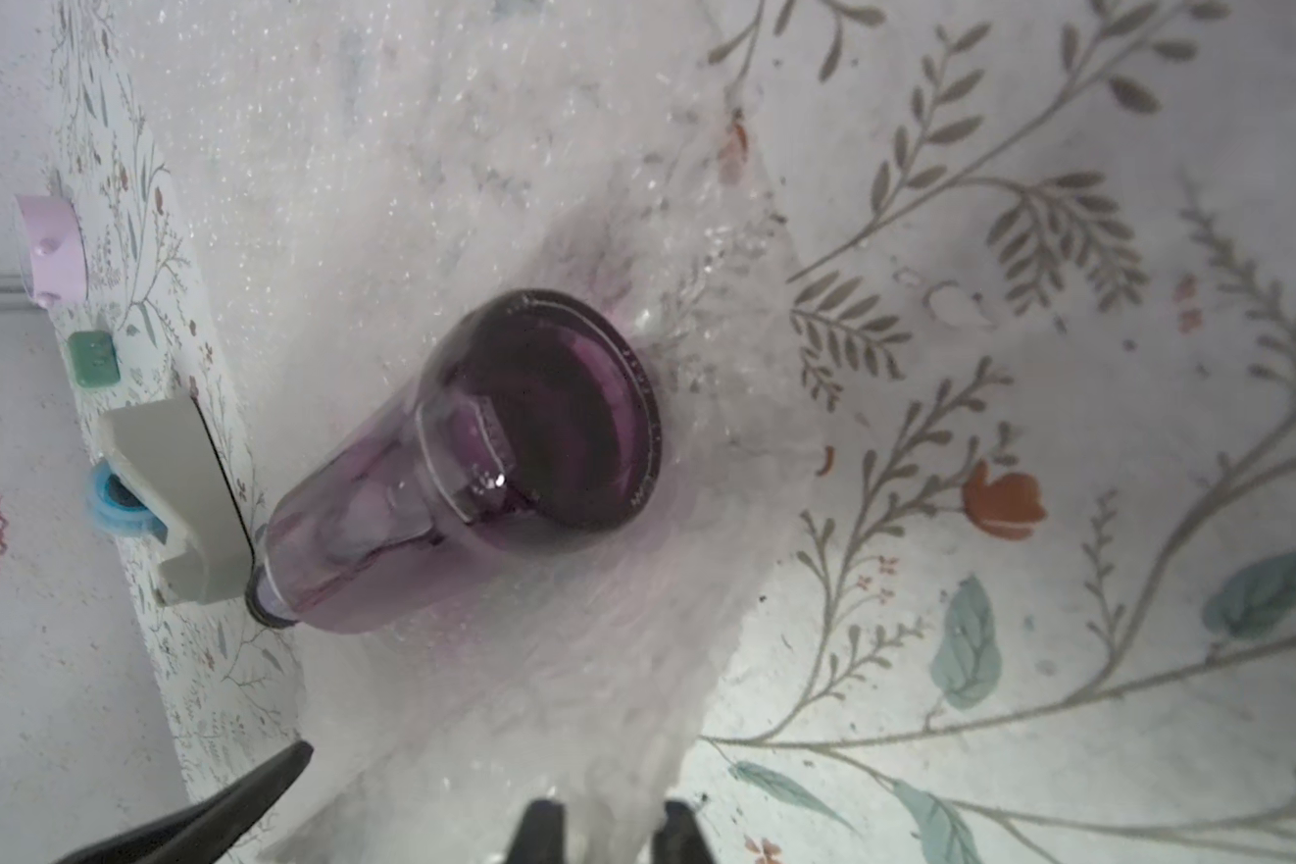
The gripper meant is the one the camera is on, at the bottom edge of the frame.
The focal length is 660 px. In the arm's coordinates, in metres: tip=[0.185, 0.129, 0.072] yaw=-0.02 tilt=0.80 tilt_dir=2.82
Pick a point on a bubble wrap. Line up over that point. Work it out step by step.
Bubble wrap: pixel (436, 94)
Going straight down, the gripper lands at: (827, 668)
Gap right in the picture ≈ -0.132 m
Gap up in the picture ≈ 0.124 m
Picture right, in the arm's axes = (cos(yaw), sin(yaw)) = (cos(-0.02), sin(-0.02)) = (1.000, -0.020)
Picture up, in the arm's axes = (-sin(yaw), cos(yaw)) = (0.020, 1.000)
Move = gap right × picture right + gap up × picture up = -0.132 × (1.000, -0.020) + 0.124 × (0.020, 1.000) = (-0.130, 0.127) m
Target = tip + move = (0.185, 0.129) + (-0.130, 0.127) = (0.055, 0.256) m
Length of the move = √((-0.130)² + 0.127²) = 0.182 m
Already lined up (within 0.02 m)? 0.182 ≥ 0.02, so no
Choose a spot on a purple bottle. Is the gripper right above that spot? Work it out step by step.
Purple bottle: pixel (482, 441)
Going straight down, the gripper lands at: (827, 668)
Gap right in the picture ≈ -0.050 m
Gap up in the picture ≈ 0.046 m
Picture right, in the arm's axes = (cos(yaw), sin(yaw)) = (cos(-0.02), sin(-0.02)) = (1.000, -0.020)
Picture up, in the arm's axes = (-sin(yaw), cos(yaw)) = (0.020, 1.000)
Move = gap right × picture right + gap up × picture up = -0.050 × (1.000, -0.020) + 0.046 × (0.020, 1.000) = (-0.049, 0.047) m
Target = tip + move = (0.185, 0.129) + (-0.049, 0.047) = (0.136, 0.176) m
Length of the move = √((-0.049)² + 0.047²) = 0.068 m
Lined up (within 0.02 m)? 0.068 ≥ 0.02, so no
